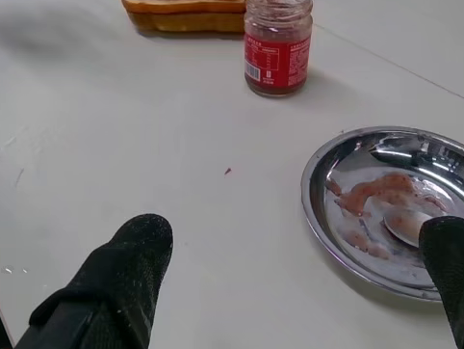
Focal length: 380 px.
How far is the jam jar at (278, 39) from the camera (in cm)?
32.2
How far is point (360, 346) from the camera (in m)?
0.199
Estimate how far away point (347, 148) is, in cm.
28.0
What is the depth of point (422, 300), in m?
0.201
